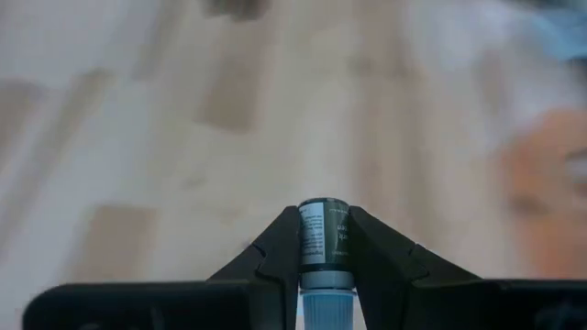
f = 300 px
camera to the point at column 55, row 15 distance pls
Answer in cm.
~24 centimeters

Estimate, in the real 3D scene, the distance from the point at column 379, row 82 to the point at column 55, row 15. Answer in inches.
~11 inches

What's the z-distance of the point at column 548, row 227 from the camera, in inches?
~11 inches

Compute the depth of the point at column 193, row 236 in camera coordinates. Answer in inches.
~8 inches

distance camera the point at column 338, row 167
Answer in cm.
~25 centimeters

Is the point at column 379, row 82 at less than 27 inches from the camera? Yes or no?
yes

